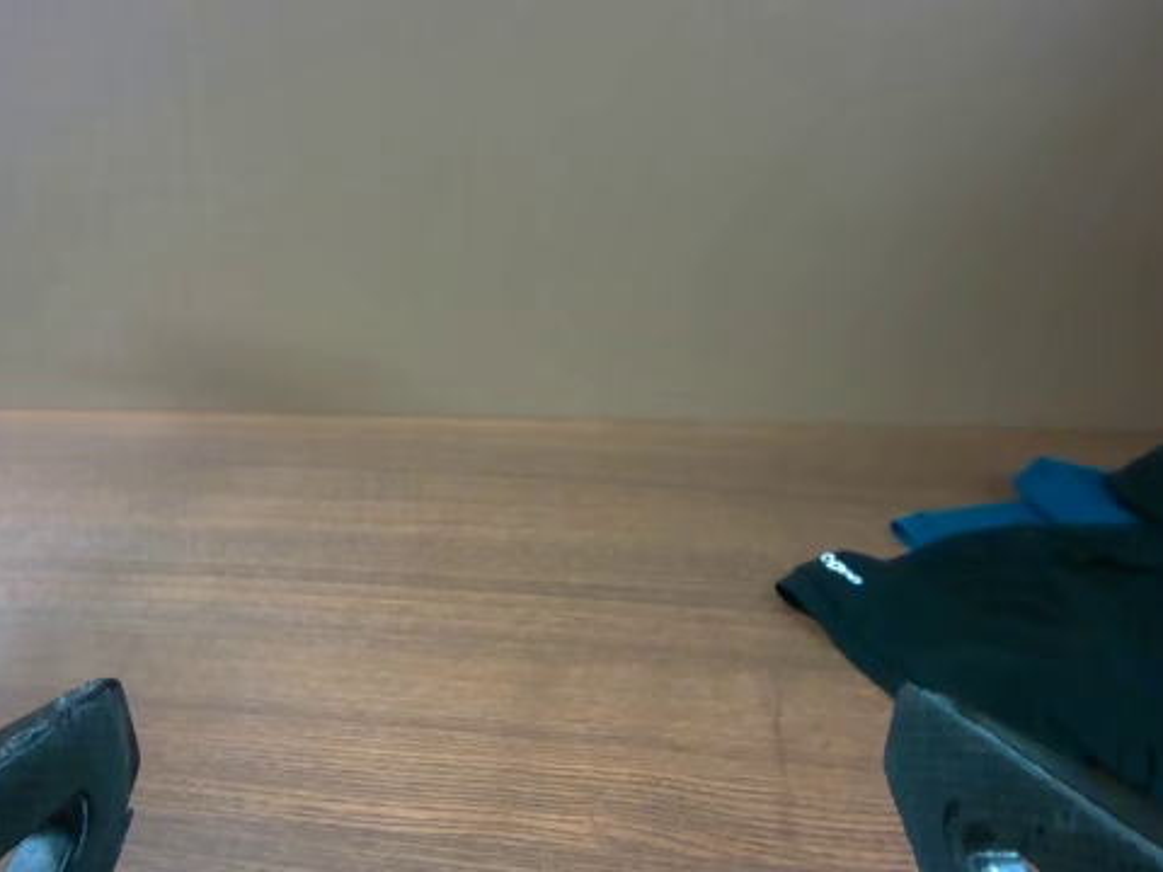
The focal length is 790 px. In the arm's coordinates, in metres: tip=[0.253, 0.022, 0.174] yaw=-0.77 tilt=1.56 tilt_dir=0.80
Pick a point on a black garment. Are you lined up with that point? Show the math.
Black garment: at (1118, 606)
Where the gripper would land if it went straight down: below the image
Error right in the image ≈ 0.285 m
Error up in the image ≈ 0.242 m
Image right, in the arm's axes = (cos(yaw), sin(yaw)) = (cos(-0.77), sin(-0.77)) = (0.718, -0.696)
Image up, in the arm's axes = (-sin(yaw), cos(yaw)) = (0.696, 0.718)
Move = error right * image right + error up * image up = 0.285 * (0.718, -0.696) + 0.242 * (0.696, 0.718) = (0.373, -0.025) m
New position = tip + move = (0.253, 0.022) + (0.373, -0.025) = (0.626, -0.003) m
Length of the move = sqrt(0.373^2 + (-0.025)^2) = 0.374 m
Lined up (within 0.02 m)? 0.374 >= 0.02, so no
